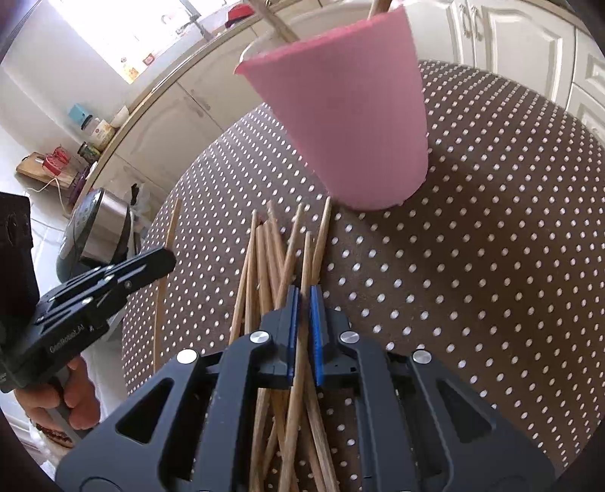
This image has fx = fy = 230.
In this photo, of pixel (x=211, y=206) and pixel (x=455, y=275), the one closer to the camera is pixel (x=455, y=275).
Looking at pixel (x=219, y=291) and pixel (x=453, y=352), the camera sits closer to pixel (x=453, y=352).
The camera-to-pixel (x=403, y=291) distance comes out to 10.6 centimetres.
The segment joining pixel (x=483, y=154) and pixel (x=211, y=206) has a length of 22.1 centimetres.
